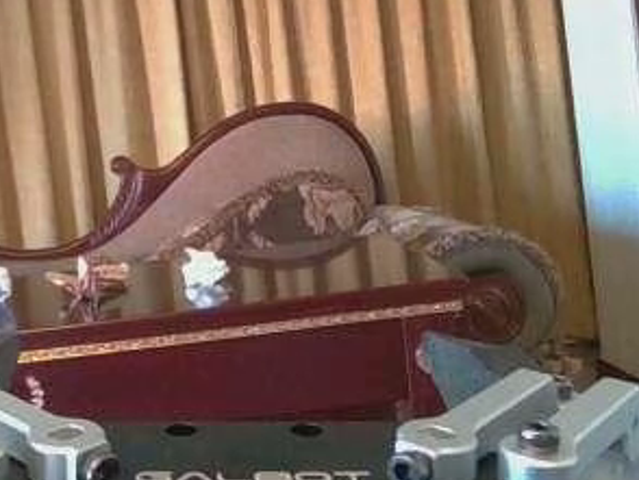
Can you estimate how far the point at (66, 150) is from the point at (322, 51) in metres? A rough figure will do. 1.1
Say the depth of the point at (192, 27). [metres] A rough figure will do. 3.2
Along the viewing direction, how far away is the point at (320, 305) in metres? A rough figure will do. 1.1
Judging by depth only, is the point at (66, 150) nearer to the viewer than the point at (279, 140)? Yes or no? no
